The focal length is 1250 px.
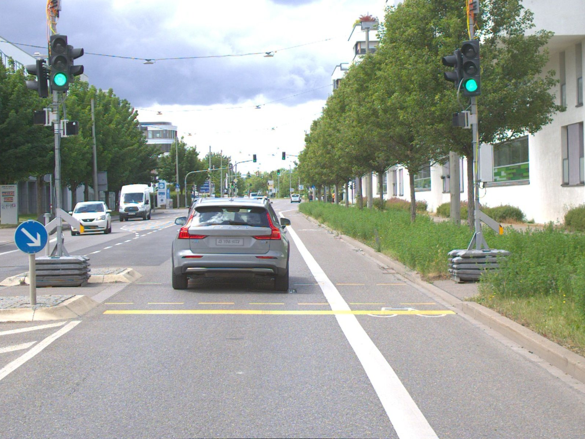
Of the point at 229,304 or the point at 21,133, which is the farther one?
the point at 21,133

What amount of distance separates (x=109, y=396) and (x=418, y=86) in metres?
19.2

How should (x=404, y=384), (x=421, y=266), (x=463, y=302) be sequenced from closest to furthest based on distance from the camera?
(x=404, y=384) < (x=463, y=302) < (x=421, y=266)

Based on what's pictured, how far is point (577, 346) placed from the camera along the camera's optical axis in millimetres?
11760

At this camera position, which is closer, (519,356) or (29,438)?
(29,438)

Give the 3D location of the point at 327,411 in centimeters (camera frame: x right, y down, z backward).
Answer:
(25, 138, -907)

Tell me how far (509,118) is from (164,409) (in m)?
19.9

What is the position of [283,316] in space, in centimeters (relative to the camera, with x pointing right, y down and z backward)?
(-11, 123, -1596)

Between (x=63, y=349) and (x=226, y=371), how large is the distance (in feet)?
7.06

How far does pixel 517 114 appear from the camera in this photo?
28.2 m

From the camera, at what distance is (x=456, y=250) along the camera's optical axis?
869 inches

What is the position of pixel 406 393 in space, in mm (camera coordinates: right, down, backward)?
(890, 1354, -9829)

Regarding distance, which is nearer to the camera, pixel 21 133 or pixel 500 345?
pixel 500 345

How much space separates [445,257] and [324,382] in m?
11.8

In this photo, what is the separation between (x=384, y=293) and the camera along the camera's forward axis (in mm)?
19732

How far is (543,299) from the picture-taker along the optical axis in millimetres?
16175

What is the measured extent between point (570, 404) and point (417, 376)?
1.80 meters

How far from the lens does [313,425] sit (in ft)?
27.7

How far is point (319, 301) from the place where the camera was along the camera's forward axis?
1806cm

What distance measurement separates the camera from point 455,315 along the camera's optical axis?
16251mm

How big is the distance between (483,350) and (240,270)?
663 cm

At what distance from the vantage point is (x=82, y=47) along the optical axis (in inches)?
824

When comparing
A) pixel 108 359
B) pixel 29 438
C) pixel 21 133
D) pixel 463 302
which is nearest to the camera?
pixel 29 438
